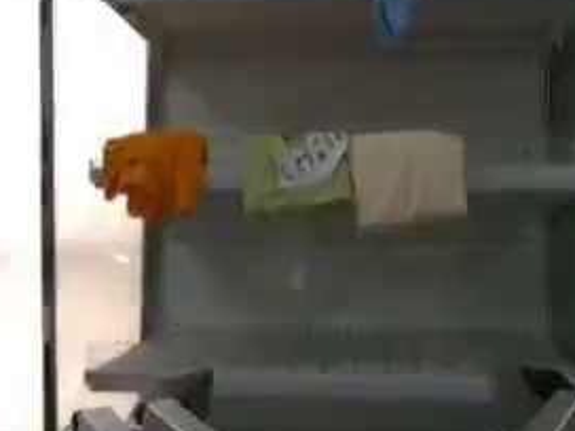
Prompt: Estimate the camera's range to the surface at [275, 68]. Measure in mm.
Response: 1613

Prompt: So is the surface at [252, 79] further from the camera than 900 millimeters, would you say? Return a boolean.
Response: True

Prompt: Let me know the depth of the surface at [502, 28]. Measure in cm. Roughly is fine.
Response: 140

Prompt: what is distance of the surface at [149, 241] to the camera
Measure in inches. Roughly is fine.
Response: 65

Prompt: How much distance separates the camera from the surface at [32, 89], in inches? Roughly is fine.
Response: 76

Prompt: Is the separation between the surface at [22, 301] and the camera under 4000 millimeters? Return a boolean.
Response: True

